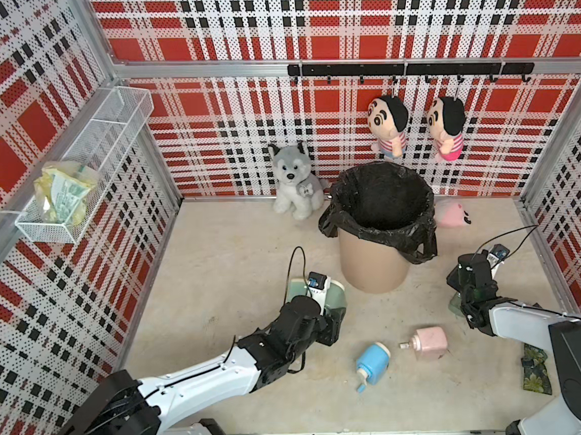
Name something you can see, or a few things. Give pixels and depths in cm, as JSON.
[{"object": "pink plush toy", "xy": [453, 215], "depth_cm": 109.6}, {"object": "black trash bag", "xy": [384, 201], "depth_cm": 98.8}, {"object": "grey husky plush", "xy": [300, 191], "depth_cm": 111.0}]
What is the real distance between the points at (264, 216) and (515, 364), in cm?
82.0
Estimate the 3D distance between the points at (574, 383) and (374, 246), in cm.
43.4
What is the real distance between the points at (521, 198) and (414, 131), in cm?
46.8
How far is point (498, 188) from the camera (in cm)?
126.1
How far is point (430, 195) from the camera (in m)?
0.851
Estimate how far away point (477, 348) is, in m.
0.909
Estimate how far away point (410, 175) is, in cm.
90.6
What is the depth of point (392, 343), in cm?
91.2
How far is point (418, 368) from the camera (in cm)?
88.9
